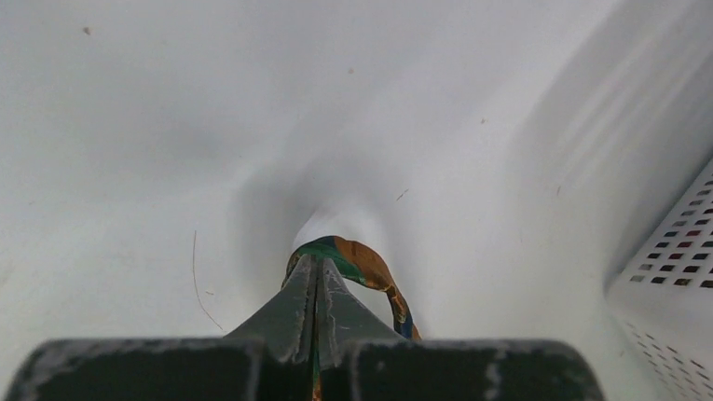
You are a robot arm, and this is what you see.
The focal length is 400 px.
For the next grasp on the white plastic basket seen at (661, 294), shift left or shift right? For the white plastic basket seen at (661, 294), it's right.
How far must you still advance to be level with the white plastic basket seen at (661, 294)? Roughly 0.035 metres.
